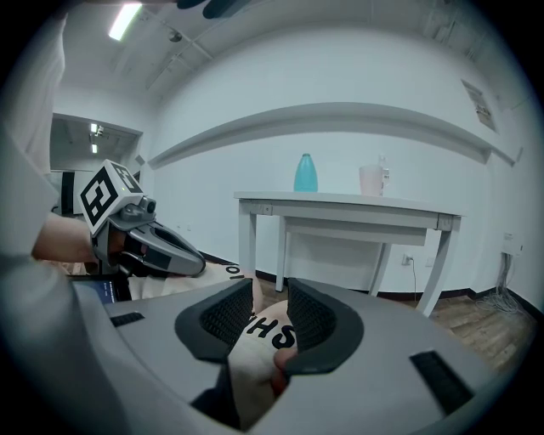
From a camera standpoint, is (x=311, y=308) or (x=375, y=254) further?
(x=375, y=254)

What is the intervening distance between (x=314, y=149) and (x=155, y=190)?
2.866 metres

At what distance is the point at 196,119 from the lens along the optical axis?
1241 millimetres

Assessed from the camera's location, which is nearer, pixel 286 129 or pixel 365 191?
pixel 365 191

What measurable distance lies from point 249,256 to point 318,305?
1.430ft

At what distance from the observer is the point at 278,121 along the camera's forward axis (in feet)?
3.297

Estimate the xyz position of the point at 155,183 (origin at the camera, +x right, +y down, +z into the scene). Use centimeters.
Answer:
(-234.4, -66.7, 206.9)

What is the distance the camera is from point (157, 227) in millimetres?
157

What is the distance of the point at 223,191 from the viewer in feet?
4.285

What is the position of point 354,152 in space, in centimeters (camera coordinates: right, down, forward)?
(63.3, -47.2, 79.8)

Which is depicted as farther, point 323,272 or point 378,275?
point 323,272

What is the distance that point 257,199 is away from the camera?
0.427 metres

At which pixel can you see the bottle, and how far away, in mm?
(306, 174), 389 mm

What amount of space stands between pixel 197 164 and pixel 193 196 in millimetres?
423

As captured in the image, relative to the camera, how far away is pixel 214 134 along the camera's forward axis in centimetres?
125.6

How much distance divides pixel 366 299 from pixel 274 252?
110.6 centimetres

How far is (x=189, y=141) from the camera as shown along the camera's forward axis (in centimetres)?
137.6

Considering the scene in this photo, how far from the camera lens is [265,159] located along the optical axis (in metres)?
1.086

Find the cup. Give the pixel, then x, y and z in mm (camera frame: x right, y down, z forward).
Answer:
(371, 179), at (314, -110, 323)
